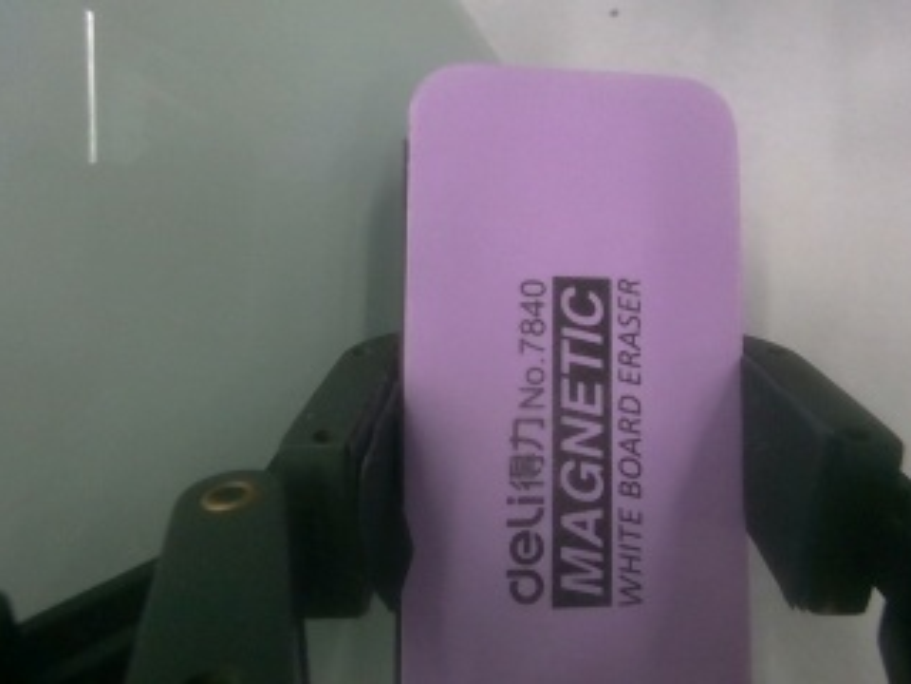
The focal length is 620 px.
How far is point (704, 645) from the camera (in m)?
0.077
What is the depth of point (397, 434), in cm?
7.8
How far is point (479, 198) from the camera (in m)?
0.079
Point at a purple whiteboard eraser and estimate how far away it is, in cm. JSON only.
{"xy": [576, 585], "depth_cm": 7.6}
